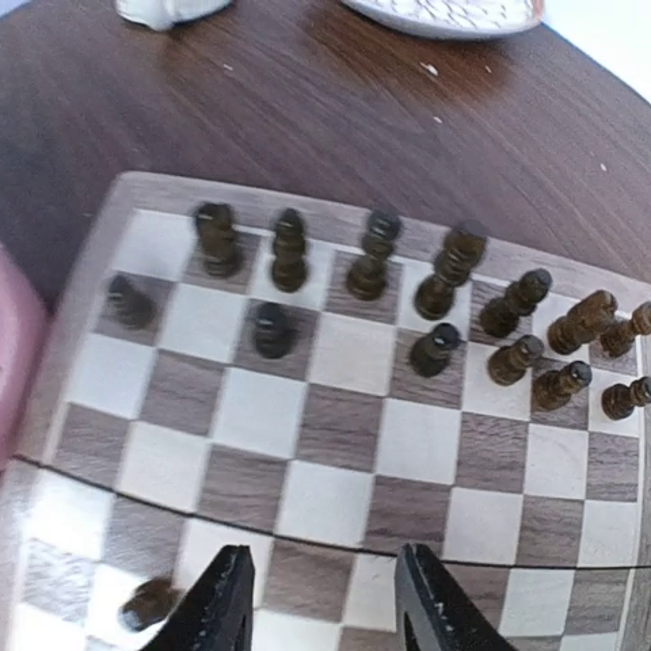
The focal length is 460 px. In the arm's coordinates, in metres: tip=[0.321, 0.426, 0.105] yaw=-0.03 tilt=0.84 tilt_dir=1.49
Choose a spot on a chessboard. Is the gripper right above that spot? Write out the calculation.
Chessboard: at (176, 444)
Spot straight below the gripper: (314, 550)
Error right in the picture ≈ -0.050 m
Error up in the picture ≈ 0.038 m
Picture right, in the arm's axes = (cos(yaw), sin(yaw)) = (cos(-0.03), sin(-0.03)) = (1.000, -0.030)
Picture up, in the arm's axes = (-sin(yaw), cos(yaw)) = (0.030, 1.000)
Move = error right * picture right + error up * picture up = -0.050 * (1.000, -0.030) + 0.038 * (0.030, 1.000) = (-0.049, 0.040) m
Target = tip + move = (0.321, 0.426) + (-0.049, 0.040) = (0.272, 0.466) m
Distance to move = sqrt((-0.049)^2 + 0.040^2) = 0.063 m
Lined up (within 0.02 m)? 0.063 >= 0.02, so no
